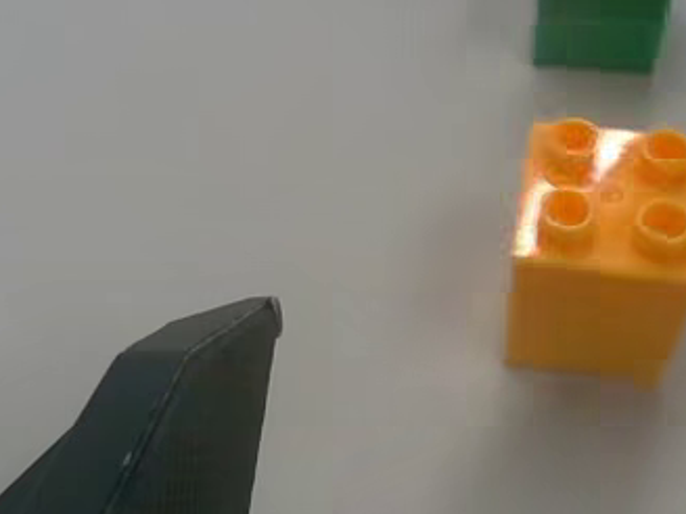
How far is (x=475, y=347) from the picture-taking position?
159 mm

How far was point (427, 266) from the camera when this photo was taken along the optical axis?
17.2 centimetres

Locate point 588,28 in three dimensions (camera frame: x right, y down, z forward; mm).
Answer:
(59, -55, 192)

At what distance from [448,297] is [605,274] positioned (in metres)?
0.04

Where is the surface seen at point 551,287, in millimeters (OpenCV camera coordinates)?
(34, 5, 133)

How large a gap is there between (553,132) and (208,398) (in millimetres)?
85

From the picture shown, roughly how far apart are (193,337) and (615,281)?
0.237ft

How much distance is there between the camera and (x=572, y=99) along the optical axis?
196 millimetres

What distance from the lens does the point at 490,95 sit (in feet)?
0.66

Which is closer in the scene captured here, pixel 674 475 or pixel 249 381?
pixel 249 381

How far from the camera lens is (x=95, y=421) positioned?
0.230ft

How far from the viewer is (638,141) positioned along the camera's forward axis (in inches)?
5.50

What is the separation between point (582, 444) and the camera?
0.471ft

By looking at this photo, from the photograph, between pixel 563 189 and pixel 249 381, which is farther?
pixel 563 189

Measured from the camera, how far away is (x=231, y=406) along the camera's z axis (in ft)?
0.27

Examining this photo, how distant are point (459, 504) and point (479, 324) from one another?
0.04m

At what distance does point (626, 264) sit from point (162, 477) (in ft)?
0.28

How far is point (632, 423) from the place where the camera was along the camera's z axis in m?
0.14

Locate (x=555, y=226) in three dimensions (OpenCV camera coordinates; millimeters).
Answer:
(33, -5, 126)

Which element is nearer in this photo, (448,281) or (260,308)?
(260,308)
